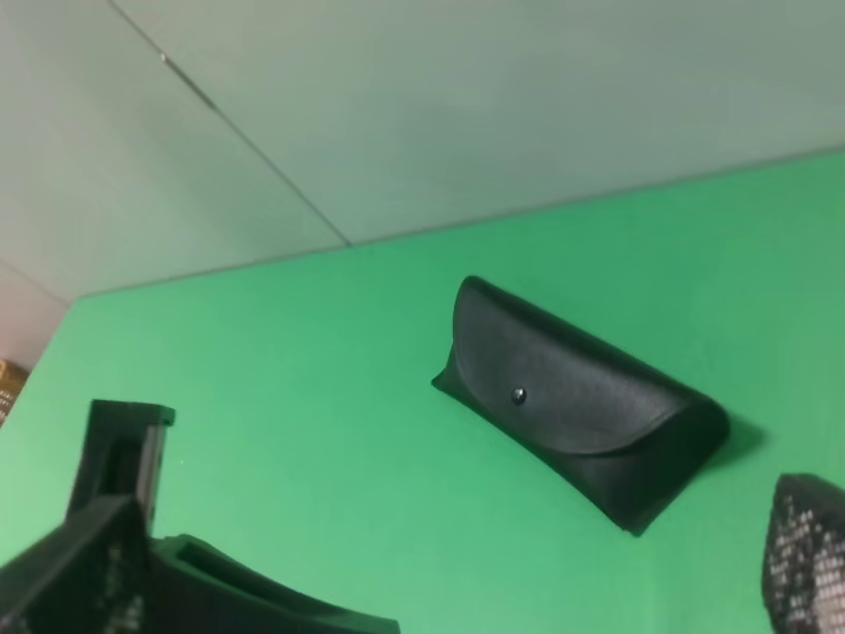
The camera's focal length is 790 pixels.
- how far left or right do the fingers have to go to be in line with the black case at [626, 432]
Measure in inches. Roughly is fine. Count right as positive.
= 4
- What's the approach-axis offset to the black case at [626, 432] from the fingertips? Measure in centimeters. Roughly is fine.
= 22
